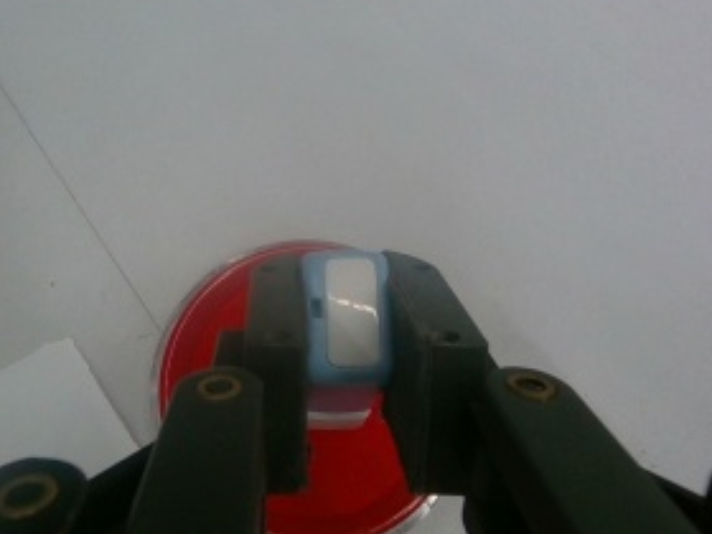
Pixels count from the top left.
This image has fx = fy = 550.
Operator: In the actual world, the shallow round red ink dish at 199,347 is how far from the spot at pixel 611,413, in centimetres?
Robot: 11.3cm
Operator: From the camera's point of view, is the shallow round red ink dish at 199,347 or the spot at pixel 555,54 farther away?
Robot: the spot at pixel 555,54
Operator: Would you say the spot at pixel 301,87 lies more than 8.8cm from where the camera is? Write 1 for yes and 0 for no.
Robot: 1
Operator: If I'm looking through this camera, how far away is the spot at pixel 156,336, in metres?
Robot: 0.147m
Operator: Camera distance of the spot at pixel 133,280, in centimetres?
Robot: 15.3cm
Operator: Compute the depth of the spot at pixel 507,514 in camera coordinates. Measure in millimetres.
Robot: 69mm
